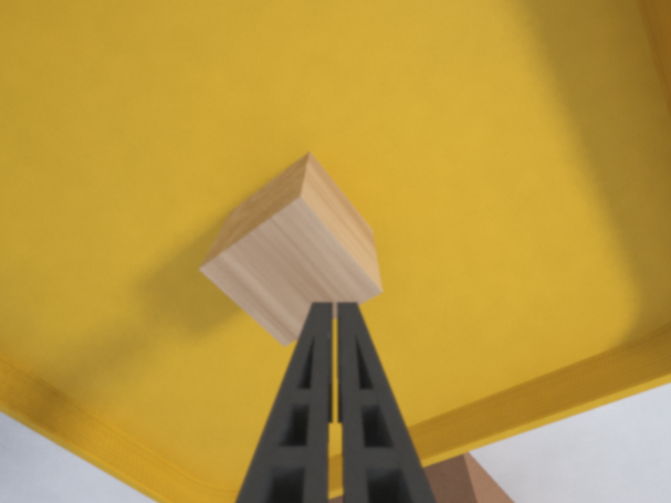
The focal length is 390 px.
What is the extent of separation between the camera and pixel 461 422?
0.21m

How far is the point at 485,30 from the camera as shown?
120mm

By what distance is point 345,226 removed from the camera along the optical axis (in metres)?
0.13

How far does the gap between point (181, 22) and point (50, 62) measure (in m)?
0.05

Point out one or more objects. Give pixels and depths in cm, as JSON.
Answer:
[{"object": "tray", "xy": [418, 105], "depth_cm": 13.2}, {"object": "block", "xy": [294, 251], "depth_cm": 11.4}]

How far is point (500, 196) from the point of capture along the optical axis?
14.9 cm

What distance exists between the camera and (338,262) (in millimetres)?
116

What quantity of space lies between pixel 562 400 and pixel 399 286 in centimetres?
9.6

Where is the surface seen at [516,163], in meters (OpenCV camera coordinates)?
(0.066, -0.032, 0.142)

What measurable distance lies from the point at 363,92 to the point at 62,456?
294 millimetres

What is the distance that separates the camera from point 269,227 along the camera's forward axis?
110mm

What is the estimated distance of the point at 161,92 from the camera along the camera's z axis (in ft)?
0.42

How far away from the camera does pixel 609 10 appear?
11.7 cm

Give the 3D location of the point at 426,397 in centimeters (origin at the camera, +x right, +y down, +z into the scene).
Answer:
(4.9, 7.8, 21.1)

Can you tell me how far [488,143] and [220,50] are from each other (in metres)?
0.10
